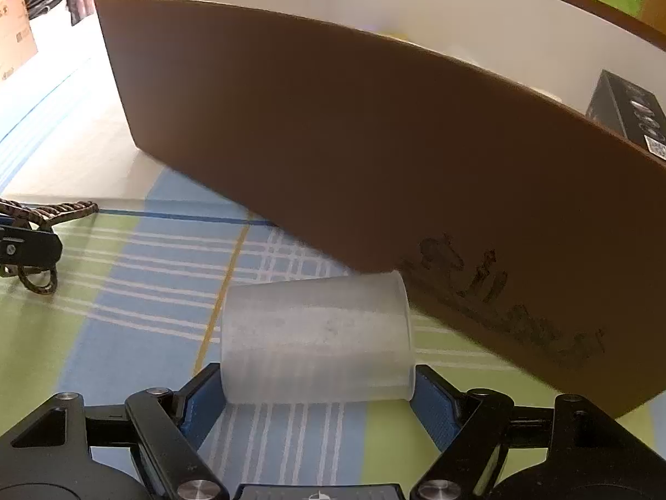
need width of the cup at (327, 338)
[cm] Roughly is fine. approx. 4 cm
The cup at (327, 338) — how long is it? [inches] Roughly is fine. approx. 2 in
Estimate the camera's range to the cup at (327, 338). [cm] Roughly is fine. approx. 12 cm
